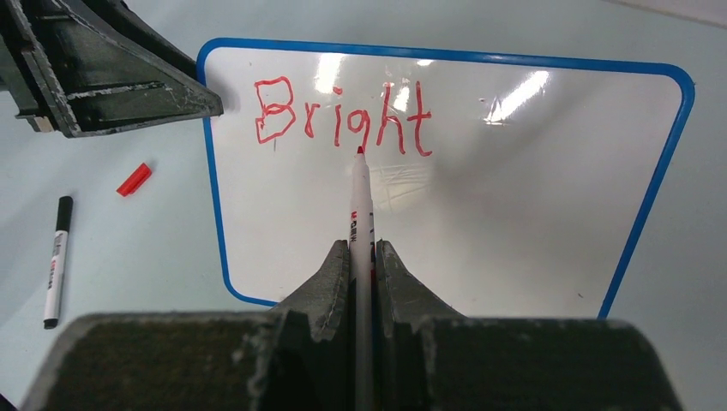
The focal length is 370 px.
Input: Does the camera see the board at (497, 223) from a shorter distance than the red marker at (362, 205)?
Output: no
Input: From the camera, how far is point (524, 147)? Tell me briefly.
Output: Around 217 mm.
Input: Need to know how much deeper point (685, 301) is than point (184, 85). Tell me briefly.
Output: 76 mm.
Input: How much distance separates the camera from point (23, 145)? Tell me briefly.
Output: The camera is 440 mm from point (23, 145).
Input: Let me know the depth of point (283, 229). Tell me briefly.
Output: Roughly 278 mm.
